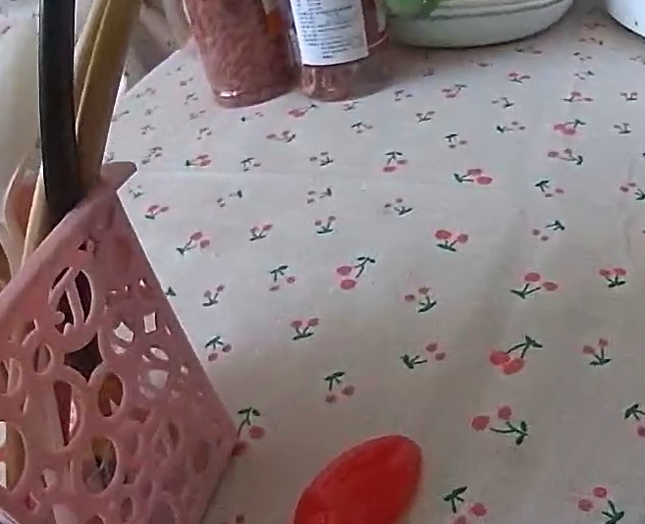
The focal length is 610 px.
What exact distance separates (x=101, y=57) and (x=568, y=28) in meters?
0.366

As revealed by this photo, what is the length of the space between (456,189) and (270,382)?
0.397 feet

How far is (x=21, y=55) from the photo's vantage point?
0.134m

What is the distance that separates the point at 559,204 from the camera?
0.792ft

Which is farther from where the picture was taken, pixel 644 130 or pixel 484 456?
pixel 644 130

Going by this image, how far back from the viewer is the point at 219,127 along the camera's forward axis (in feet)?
1.175

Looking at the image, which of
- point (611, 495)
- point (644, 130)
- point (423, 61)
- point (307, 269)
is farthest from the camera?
point (423, 61)

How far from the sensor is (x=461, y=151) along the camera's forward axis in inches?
11.23

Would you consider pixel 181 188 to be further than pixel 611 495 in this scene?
Yes

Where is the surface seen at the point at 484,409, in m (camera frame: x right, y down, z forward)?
(0.049, 0.045, 0.175)

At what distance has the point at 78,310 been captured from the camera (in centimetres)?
12.1

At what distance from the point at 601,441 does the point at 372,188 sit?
15.6cm

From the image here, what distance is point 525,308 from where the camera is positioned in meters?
0.203

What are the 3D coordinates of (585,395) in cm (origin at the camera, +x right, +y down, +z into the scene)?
(8.0, 4.0, 17.0)

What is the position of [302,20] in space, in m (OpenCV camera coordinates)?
(-0.015, -0.136, 0.322)

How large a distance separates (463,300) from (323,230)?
0.074 m

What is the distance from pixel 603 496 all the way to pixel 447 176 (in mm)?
166

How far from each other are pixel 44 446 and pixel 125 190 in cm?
23.5

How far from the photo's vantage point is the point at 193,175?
32.0 centimetres

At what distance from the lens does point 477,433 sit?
0.556ft

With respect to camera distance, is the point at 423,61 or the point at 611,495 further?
the point at 423,61

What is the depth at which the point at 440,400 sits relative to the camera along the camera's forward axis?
181 mm

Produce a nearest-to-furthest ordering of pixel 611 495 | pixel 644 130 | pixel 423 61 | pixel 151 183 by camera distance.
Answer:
pixel 611 495, pixel 644 130, pixel 151 183, pixel 423 61
